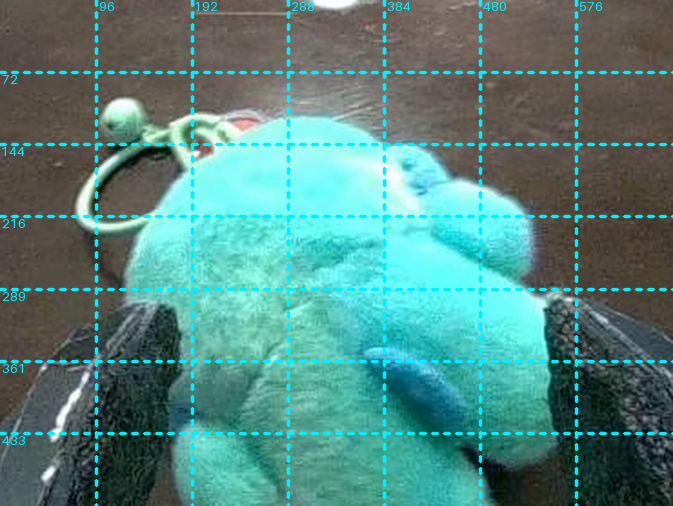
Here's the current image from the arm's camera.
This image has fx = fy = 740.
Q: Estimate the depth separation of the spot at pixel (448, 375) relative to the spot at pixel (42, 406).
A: Looks like 0.041 metres.
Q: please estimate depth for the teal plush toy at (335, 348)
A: Close to 0.123 metres.
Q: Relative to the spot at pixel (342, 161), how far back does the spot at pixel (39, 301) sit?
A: Estimated 0.040 metres.
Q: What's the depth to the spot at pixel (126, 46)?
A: It's 0.226 metres away.
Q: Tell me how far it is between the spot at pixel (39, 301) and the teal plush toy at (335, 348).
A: It comes to 0.096 metres.
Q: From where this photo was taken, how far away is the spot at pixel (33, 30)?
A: 0.234 metres, roughly.
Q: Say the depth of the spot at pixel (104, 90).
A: Depth: 0.217 metres.
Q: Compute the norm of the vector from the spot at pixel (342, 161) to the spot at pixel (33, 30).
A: It's about 0.148 metres.
